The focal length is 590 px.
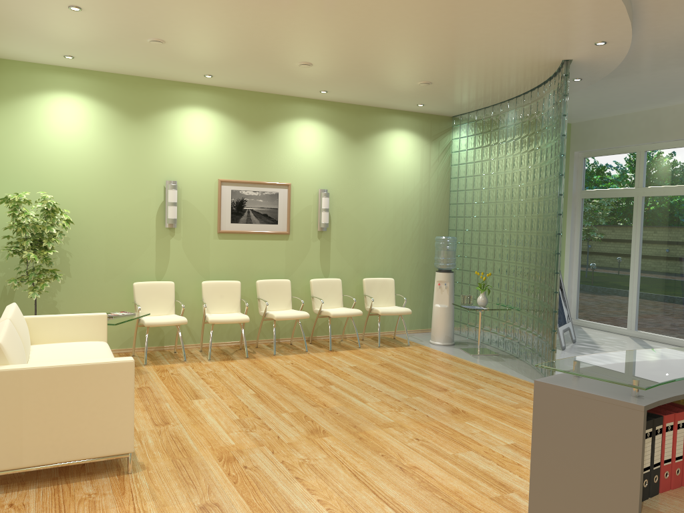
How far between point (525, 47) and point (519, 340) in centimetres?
361

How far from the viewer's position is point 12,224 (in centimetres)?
603

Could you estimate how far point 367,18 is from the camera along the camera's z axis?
4.91 metres

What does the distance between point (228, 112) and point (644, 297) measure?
6.82m

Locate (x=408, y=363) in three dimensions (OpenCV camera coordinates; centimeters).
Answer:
(80, 128, 711)

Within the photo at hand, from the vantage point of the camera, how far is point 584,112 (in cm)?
932

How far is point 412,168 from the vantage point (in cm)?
892

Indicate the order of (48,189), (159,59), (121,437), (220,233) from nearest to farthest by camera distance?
(121,437), (159,59), (48,189), (220,233)

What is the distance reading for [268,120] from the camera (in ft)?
25.8

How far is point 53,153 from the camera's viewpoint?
6770 millimetres

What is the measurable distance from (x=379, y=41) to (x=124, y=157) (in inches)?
136

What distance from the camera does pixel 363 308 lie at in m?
8.69

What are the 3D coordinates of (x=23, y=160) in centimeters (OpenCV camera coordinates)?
(-358, -107, 664)

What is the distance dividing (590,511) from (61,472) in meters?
3.22

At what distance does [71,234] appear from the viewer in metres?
6.91

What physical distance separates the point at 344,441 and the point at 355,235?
14.5 ft

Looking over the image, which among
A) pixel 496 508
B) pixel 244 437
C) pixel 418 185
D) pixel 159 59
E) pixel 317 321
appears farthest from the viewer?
pixel 418 185

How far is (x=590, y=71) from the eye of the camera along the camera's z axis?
6.37m

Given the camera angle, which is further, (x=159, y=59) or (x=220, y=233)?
(x=220, y=233)

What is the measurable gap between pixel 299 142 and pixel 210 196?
4.74 ft

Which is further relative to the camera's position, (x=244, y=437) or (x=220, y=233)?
(x=220, y=233)

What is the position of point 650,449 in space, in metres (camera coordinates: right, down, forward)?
(1.07, 0.67, 2.05)

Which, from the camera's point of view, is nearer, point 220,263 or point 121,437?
point 121,437
